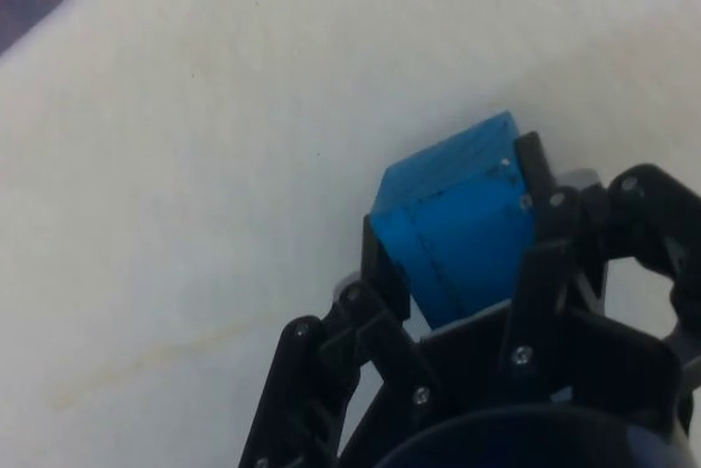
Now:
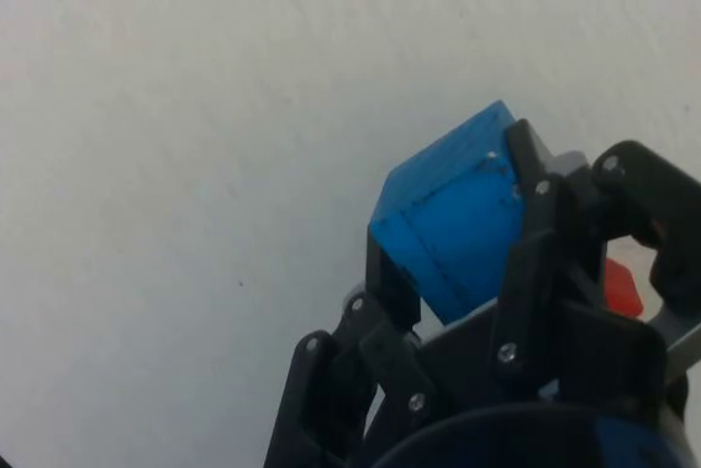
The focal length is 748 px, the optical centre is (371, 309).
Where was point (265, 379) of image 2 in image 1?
out of view
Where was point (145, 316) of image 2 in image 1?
out of view
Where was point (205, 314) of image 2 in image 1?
out of view
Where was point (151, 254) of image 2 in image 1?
out of view
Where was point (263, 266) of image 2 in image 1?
out of view
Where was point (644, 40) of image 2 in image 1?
out of view
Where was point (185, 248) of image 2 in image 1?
out of view
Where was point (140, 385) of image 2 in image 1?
out of view
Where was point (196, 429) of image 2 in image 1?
out of view
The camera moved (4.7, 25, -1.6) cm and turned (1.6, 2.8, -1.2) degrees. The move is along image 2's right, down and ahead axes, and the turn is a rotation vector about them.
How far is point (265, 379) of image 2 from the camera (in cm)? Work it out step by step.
In image 1: out of view, so can't triangulate
Depth by eye ≈ 56.4 cm
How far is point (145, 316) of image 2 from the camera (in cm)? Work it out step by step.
In image 1: out of view, so can't triangulate
Depth by eye ≈ 54.7 cm
